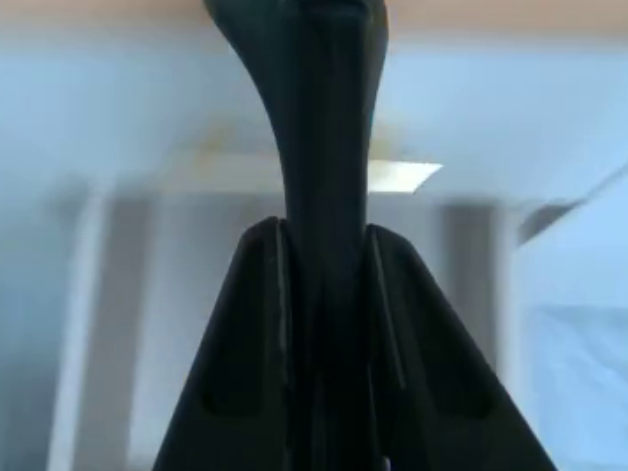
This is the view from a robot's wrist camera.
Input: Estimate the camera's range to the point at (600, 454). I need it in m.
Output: 0.892
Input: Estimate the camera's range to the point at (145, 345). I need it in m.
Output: 0.567
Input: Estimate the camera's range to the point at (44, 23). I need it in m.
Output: 0.222
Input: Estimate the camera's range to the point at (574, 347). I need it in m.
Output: 0.938
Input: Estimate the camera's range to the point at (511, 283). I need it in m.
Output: 0.469
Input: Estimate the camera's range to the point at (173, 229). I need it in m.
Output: 0.459
